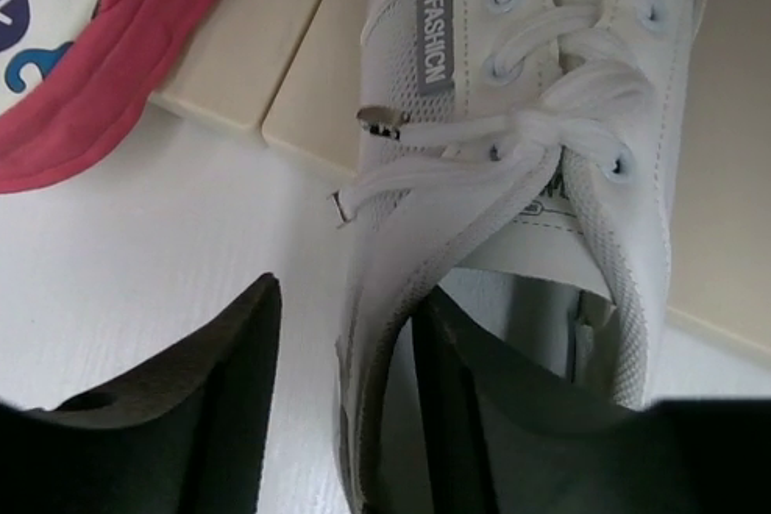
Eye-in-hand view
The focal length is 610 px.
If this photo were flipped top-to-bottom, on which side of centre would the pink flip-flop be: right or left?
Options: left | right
left

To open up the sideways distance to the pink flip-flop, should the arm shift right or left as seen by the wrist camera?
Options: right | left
right

